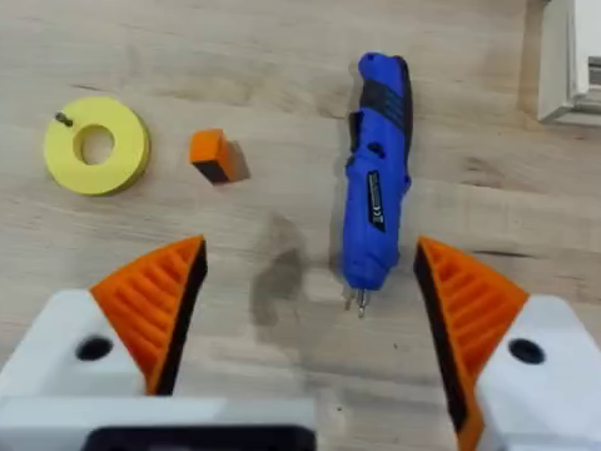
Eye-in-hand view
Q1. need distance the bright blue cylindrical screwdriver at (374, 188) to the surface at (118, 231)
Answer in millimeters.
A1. 231 mm

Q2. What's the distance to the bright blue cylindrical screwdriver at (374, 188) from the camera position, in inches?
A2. 14.8 in

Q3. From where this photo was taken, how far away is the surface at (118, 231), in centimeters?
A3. 41.3 cm

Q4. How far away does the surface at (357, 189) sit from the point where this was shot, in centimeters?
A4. 38.3 cm

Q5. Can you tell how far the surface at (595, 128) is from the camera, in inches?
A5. 16.9 in

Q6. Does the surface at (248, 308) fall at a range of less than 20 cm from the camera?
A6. nope

